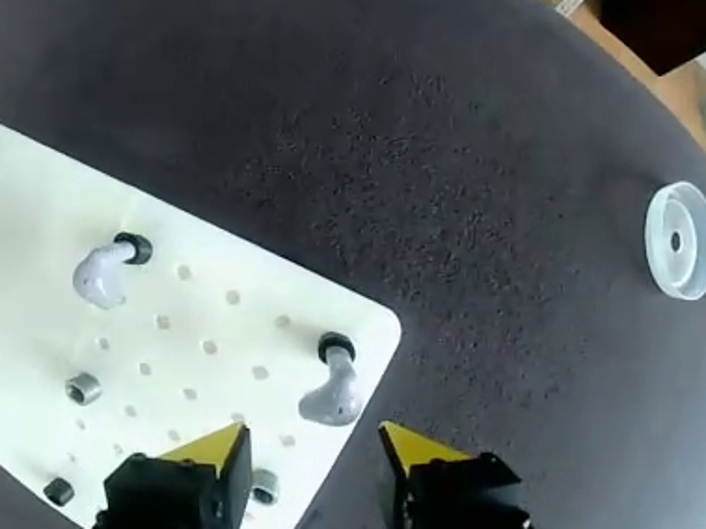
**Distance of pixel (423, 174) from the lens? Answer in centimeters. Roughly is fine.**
About 15 cm.

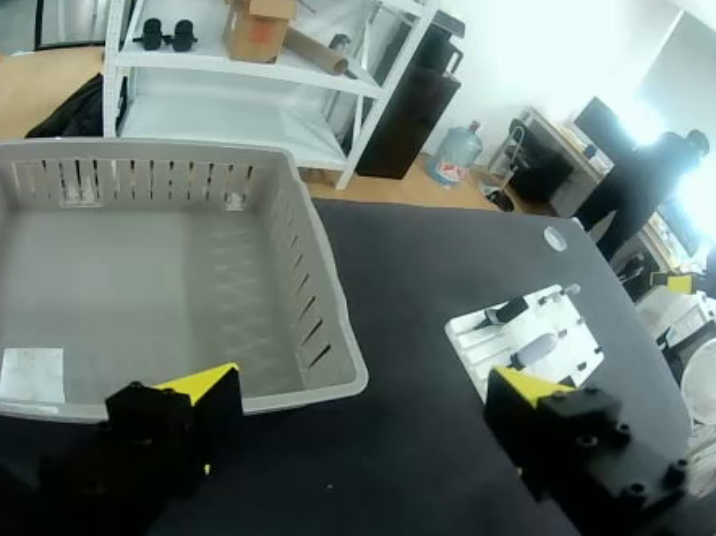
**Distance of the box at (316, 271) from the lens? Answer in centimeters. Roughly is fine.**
About 25 cm.

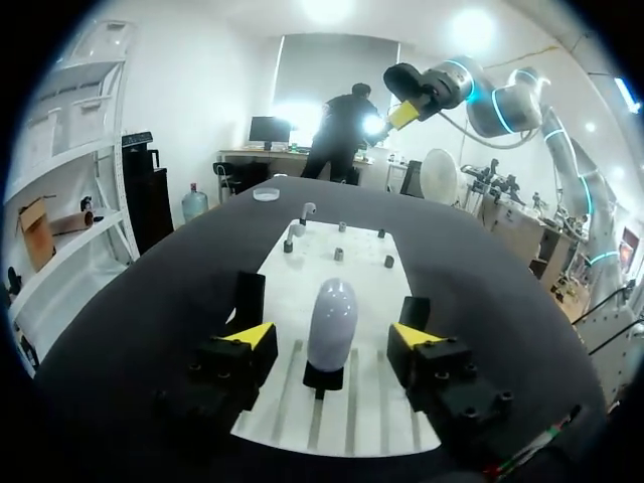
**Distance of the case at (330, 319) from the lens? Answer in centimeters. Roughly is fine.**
About 10 cm.

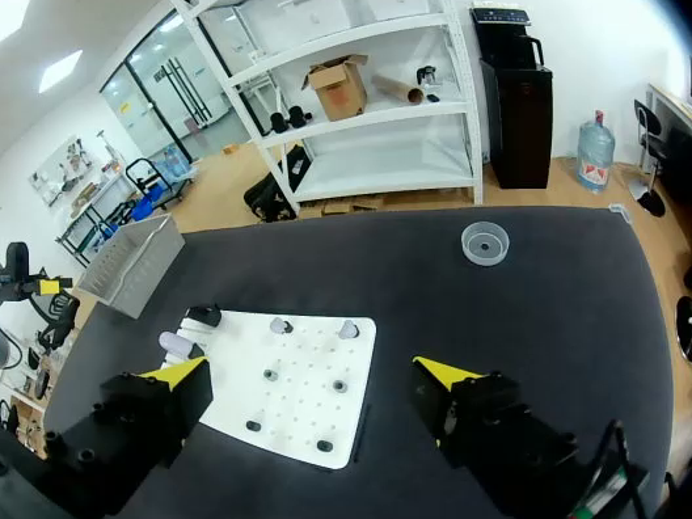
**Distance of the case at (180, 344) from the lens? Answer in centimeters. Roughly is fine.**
About 29 cm.

